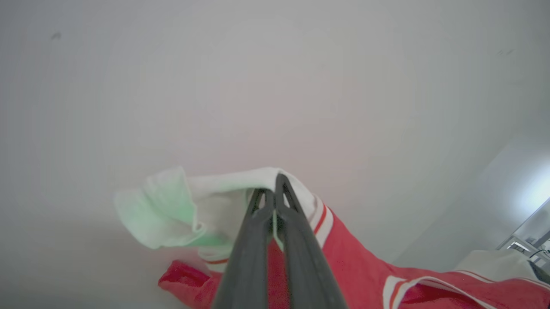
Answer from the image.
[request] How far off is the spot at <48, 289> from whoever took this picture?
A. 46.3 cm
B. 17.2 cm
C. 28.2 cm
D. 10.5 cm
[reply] C
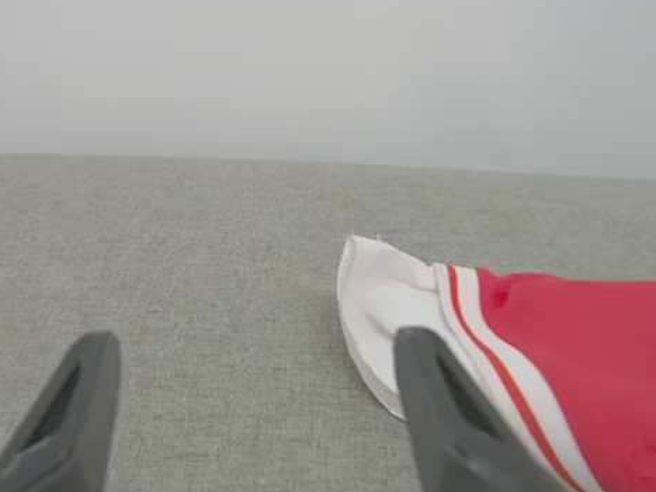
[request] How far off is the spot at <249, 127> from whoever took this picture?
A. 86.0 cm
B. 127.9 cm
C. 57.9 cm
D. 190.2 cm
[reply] C
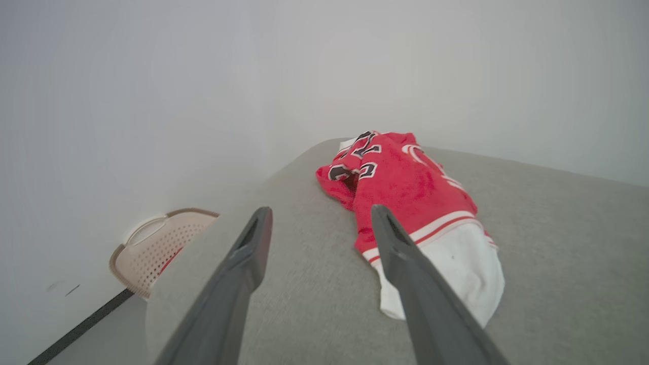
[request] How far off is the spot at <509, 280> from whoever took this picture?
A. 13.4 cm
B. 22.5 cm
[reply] B
